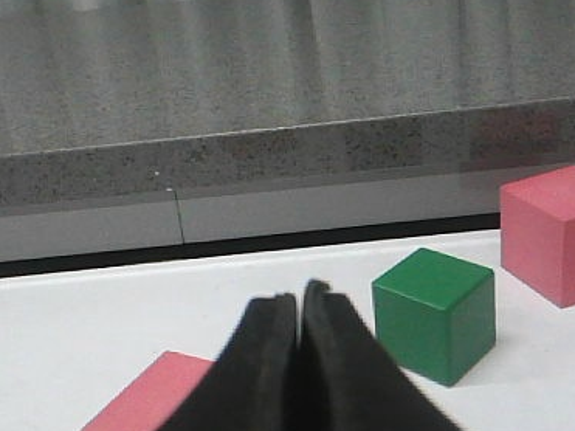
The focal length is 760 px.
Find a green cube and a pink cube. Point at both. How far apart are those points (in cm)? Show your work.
Green cube: pixel (436, 296), depth ≈ 39.8 cm
Pink cube: pixel (569, 219), depth ≈ 43.9 cm
Difference in the image plane ≈ 9.2 cm
Depth difference = 43.9 - 39.8 = 4.1 cm
Total distance = √(difference in the image plane² + depth difference²) = √(9.2² + 4.1²) = 10.1 cm
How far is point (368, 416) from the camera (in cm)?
8.1
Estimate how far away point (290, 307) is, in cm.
11.8
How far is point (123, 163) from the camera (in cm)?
53.9
